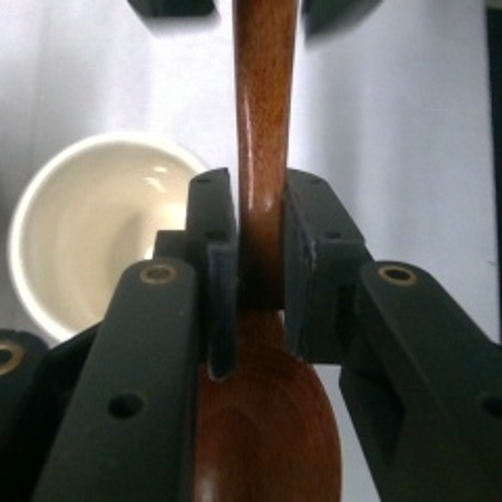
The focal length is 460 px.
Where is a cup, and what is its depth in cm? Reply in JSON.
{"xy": [105, 195], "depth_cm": 15.5}
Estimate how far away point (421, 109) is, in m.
0.192
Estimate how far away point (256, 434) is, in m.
0.099
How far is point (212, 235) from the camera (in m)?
0.089
